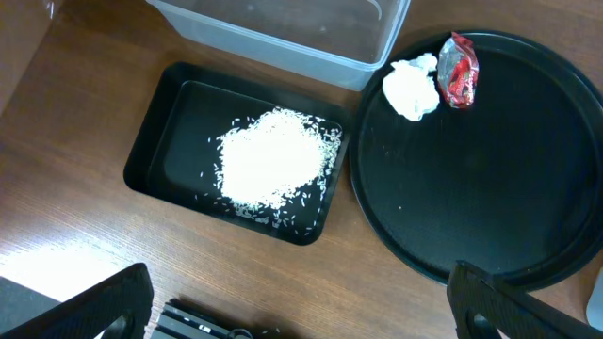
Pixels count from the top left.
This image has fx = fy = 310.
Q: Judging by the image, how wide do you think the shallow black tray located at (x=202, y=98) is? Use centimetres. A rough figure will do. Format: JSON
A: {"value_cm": 19}
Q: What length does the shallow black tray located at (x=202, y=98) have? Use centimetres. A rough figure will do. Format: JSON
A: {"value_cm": 27}
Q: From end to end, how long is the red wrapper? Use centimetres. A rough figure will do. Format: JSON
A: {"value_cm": 11}
